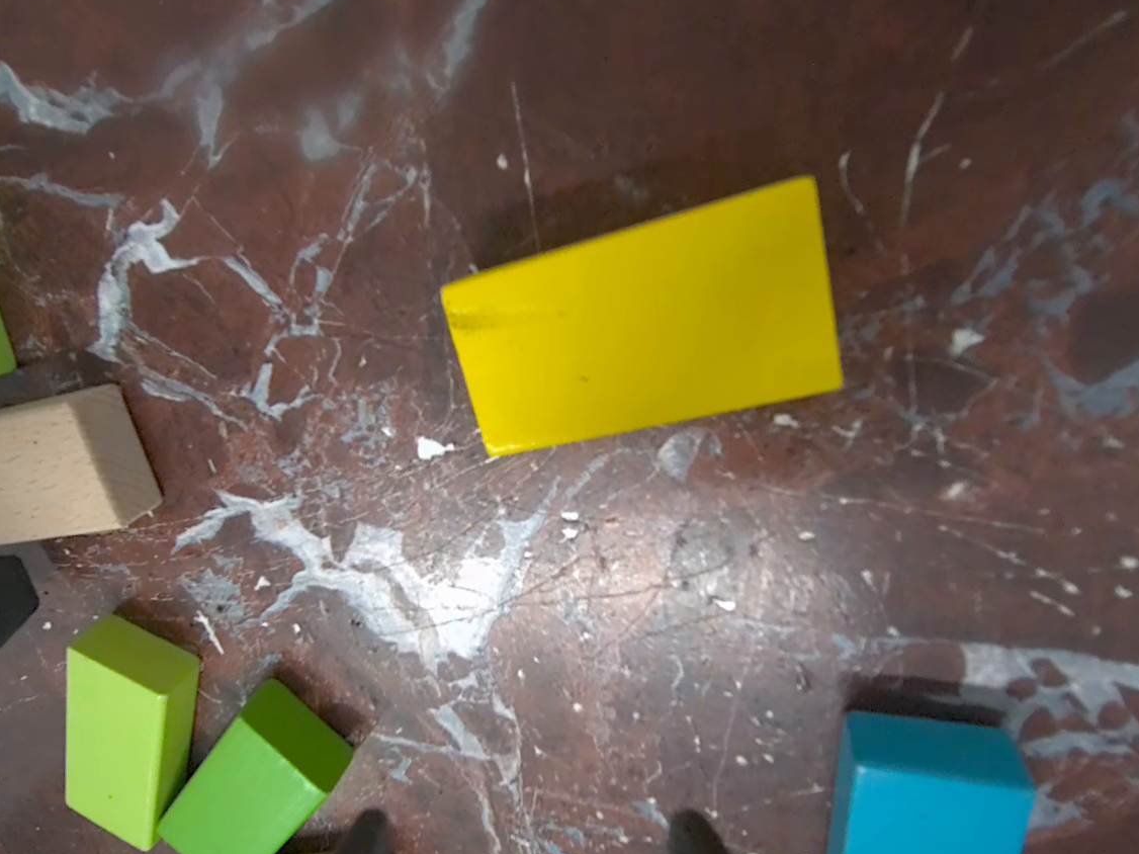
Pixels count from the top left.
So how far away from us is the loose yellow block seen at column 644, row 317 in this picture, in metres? Around 0.109 metres.
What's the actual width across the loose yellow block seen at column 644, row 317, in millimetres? It measures about 30 millimetres.
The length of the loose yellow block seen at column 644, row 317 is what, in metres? About 0.060 metres, I think.
